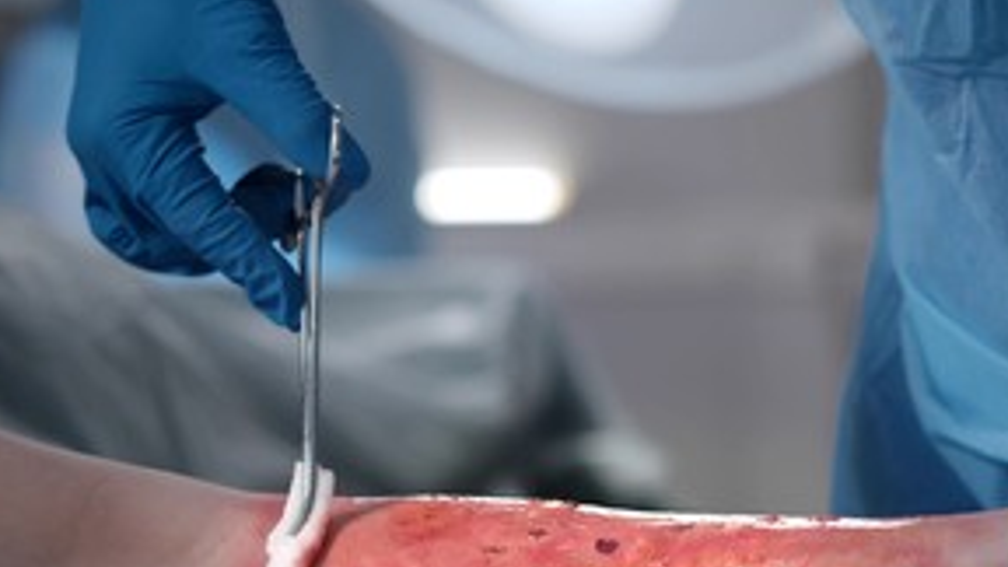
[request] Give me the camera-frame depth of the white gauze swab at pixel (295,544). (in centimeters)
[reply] 96.2 centimeters
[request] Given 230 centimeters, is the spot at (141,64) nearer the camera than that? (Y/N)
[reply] Y
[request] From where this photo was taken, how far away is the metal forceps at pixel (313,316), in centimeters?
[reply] 96.9 centimeters
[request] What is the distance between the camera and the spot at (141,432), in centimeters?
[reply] 135.0 centimeters
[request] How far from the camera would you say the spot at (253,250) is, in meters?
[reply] 1.010 meters
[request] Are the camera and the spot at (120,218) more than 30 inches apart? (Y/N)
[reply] Y
